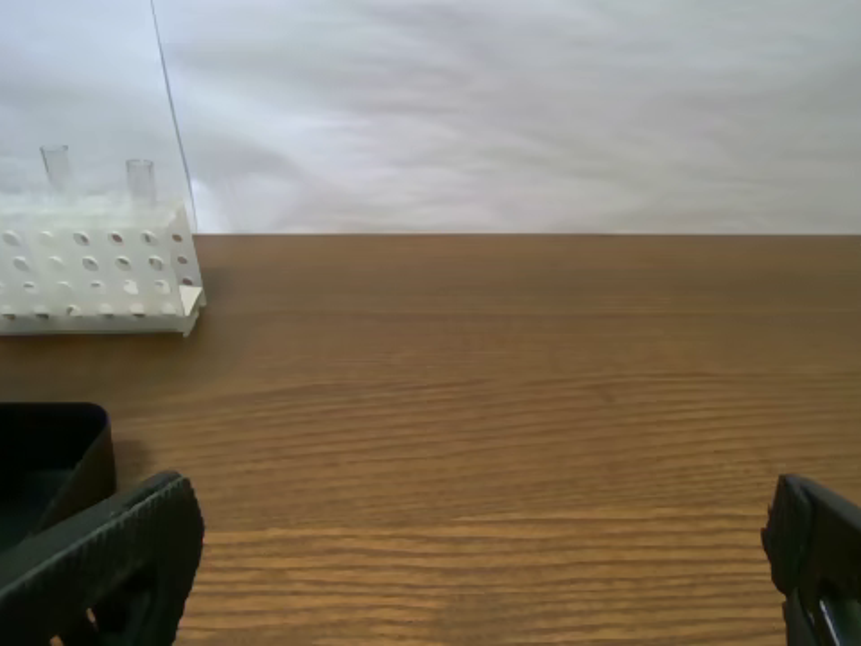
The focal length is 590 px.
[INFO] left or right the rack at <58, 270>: left
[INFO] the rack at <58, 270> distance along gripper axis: 27.8 cm
